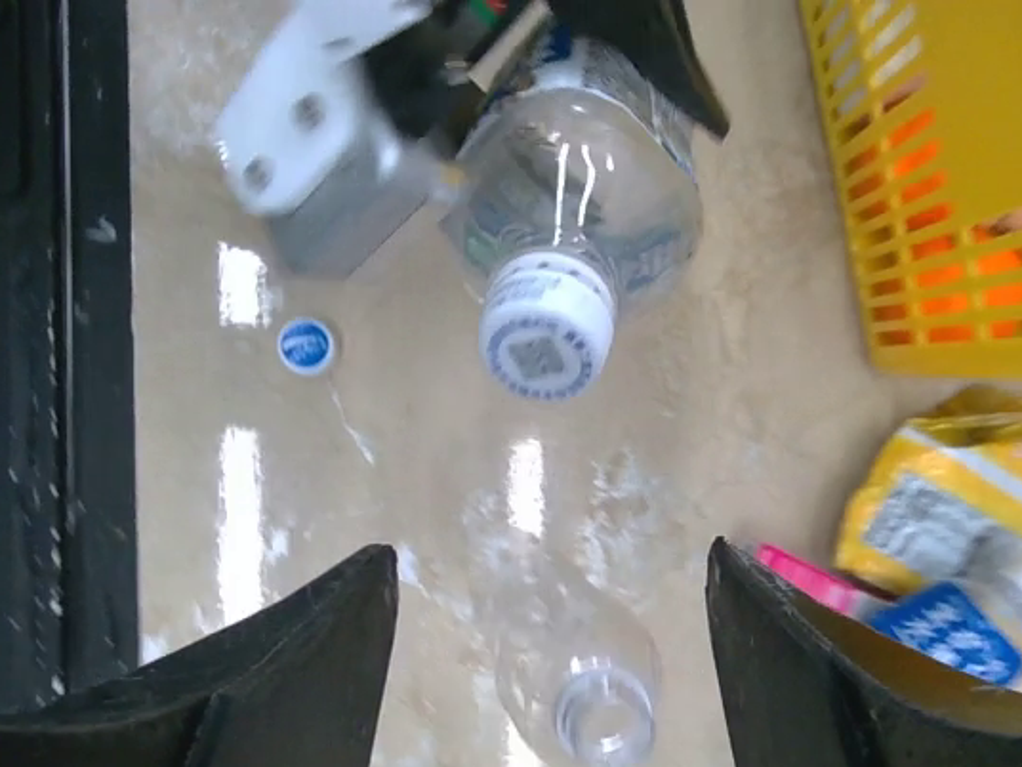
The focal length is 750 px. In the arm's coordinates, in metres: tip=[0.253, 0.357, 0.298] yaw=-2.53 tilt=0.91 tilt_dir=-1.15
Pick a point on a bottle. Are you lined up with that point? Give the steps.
Bottle: pixel (571, 224)
Going straight down, the gripper lands at: (431, 506)
Error right in the image: about 0.012 m
Error up in the image: about 0.077 m
Image right, in the arm's axes = (cos(yaw), sin(yaw)) = (cos(-2.53), sin(-2.53)) = (-0.819, -0.574)
Image up, in the arm's axes = (-sin(yaw), cos(yaw)) = (0.574, -0.819)
Move = error right * image right + error up * image up = 0.012 * (-0.819, -0.574) + 0.077 * (0.574, -0.819) = (0.034, -0.070) m
New position = tip + move = (0.253, 0.357) + (0.034, -0.070) = (0.287, 0.287) m
Distance to move = sqrt(0.034^2 + (-0.070)^2) = 0.078 m
Lined up (within 0.02 m)? 0.078 >= 0.02, so no
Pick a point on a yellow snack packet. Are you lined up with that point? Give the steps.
Yellow snack packet: pixel (982, 476)
Going straight down, the gripper lands at: (431, 506)
Error right in the image: about 0.312 m
Error up in the image: about 0.018 m
Image right, in the arm's axes = (cos(yaw), sin(yaw)) = (cos(-2.53), sin(-2.53)) = (-0.819, -0.574)
Image up, in the arm's axes = (-sin(yaw), cos(yaw)) = (0.574, -0.819)
Move = error right * image right + error up * image up = 0.312 * (-0.819, -0.574) + 0.018 * (0.574, -0.819) = (-0.245, -0.194) m
New position = tip + move = (0.253, 0.357) + (-0.245, -0.194) = (0.008, 0.163) m
Distance to move = sqrt((-0.245)^2 + (-0.194)^2) = 0.313 m
Lined up (within 0.02 m)? 0.313 >= 0.02, so no
